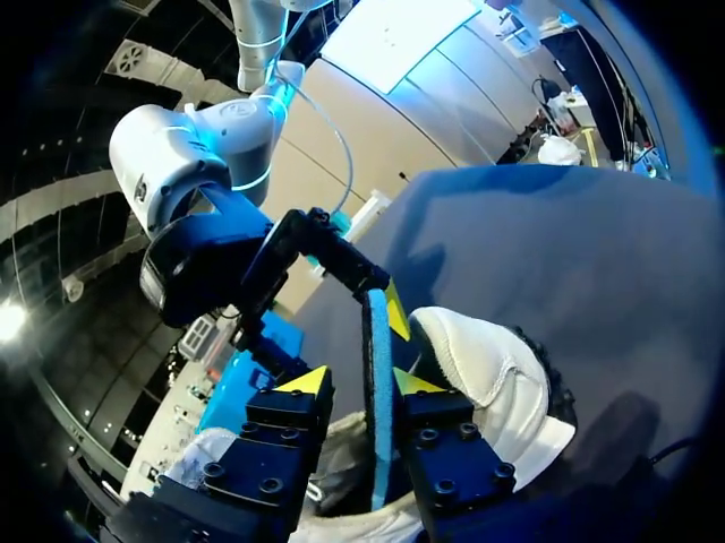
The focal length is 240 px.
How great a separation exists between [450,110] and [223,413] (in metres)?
2.280

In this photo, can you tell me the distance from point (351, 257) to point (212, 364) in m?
3.240

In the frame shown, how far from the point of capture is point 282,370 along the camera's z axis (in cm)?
17.6

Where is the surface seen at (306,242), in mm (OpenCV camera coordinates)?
(-34, -21, 145)

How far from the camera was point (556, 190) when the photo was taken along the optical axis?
20.3 centimetres

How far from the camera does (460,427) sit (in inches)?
2.60

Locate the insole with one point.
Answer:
[377,375]

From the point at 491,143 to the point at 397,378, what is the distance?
234.2 cm

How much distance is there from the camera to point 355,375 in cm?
33.4

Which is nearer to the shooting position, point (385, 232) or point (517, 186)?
point (517, 186)

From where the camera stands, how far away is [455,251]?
12.89 inches

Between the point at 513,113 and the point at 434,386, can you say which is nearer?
the point at 434,386

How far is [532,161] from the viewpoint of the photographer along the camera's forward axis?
1423 mm

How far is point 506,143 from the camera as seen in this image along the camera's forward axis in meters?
1.694

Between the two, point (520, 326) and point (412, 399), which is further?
point (520, 326)

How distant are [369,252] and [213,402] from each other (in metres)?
0.663

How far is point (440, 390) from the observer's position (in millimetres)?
86

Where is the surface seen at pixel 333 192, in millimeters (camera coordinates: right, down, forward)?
(-242, -748, 2032)
